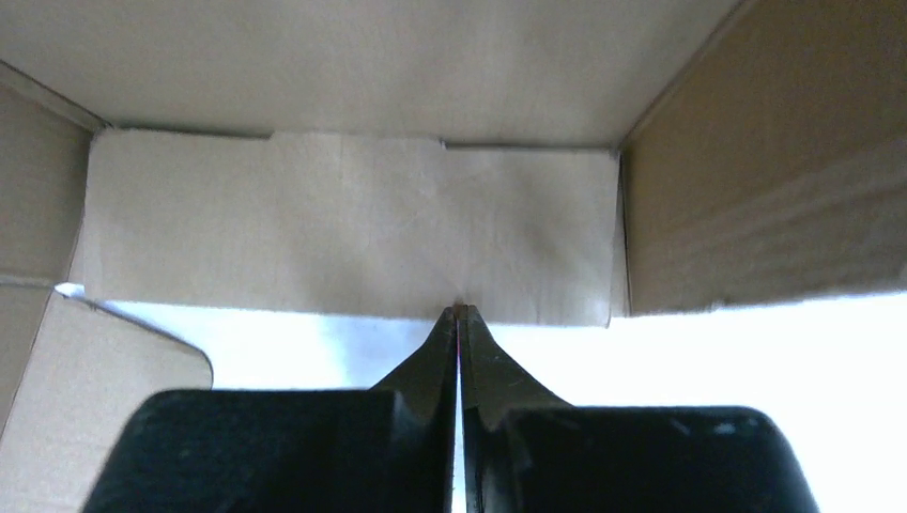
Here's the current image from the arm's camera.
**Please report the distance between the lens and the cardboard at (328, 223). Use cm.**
roughly 15.5 cm

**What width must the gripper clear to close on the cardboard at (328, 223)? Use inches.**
roughly 2.3 in

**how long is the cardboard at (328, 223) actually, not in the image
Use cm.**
roughly 17.8 cm

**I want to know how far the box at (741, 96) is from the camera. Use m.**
roughly 0.092 m

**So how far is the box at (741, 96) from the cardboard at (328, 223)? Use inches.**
roughly 4.7 in

